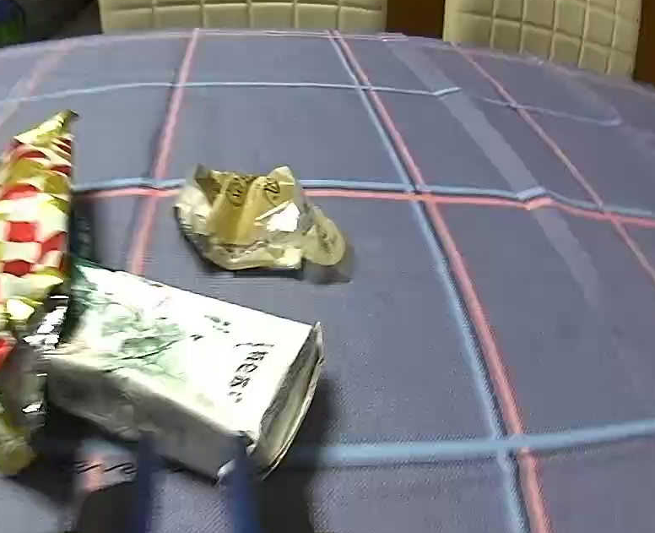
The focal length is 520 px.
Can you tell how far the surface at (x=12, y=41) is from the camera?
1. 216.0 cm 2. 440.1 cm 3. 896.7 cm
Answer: 1
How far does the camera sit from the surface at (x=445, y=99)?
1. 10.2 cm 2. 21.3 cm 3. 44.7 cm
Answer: 3
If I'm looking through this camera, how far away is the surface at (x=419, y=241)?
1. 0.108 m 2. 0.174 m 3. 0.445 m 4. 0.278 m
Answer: 4
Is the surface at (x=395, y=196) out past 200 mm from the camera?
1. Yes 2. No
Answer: 1
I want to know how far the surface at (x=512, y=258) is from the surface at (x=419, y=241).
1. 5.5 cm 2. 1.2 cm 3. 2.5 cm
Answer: 1
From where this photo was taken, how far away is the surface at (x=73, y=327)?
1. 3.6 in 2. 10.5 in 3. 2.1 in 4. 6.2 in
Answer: 4
